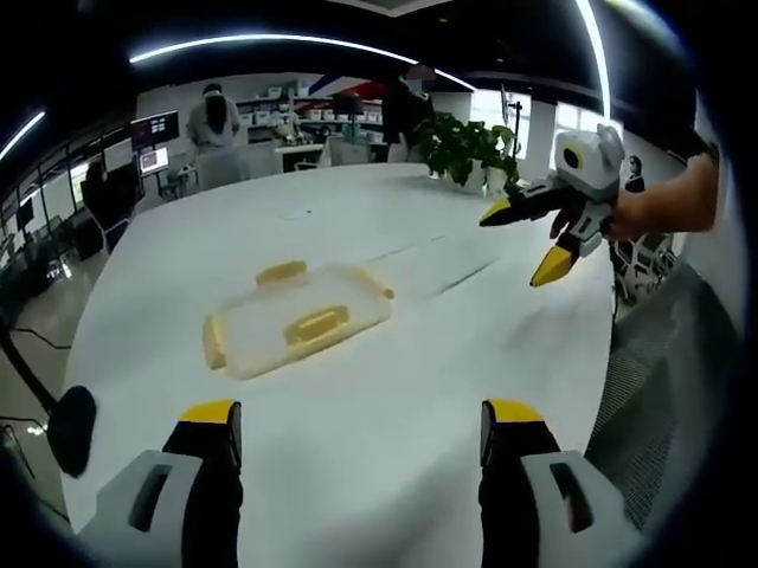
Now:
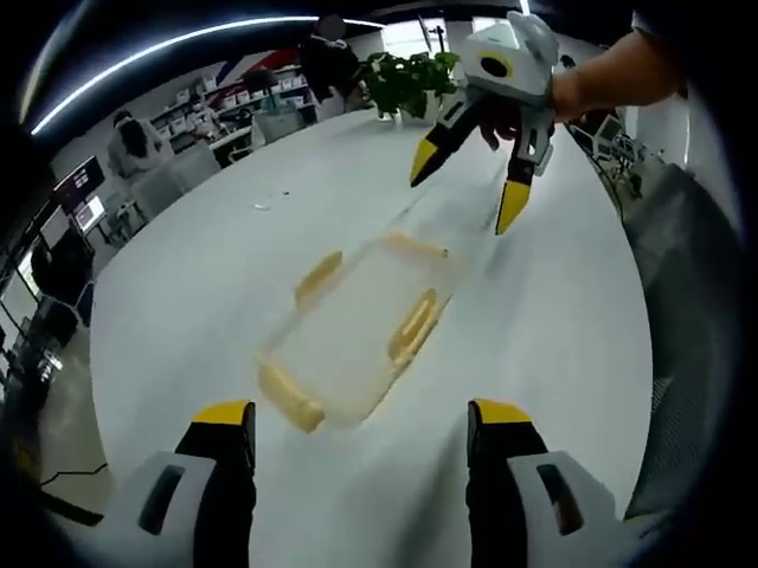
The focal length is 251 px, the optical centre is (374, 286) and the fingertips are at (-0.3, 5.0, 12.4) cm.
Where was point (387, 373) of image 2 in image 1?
[284, 356]
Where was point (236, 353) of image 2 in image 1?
[201, 306]
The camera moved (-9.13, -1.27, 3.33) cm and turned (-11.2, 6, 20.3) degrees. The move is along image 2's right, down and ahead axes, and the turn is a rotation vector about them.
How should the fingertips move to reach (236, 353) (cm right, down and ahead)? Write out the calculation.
Same point in image 1: (201, 306)
Lens distortion: too large to triangulate
Estimated depth ≈ 20.9 cm
Right of the camera ≈ -13.3 cm
Down from the camera ≈ 6.4 cm
Offset = (right, down, depth) - fingertips = (-13.3, 6.4, 20.9) - (-0.3, 5.0, 12.4) = (-13.0, 1.4, 8.5) cm
Between the fingers? no
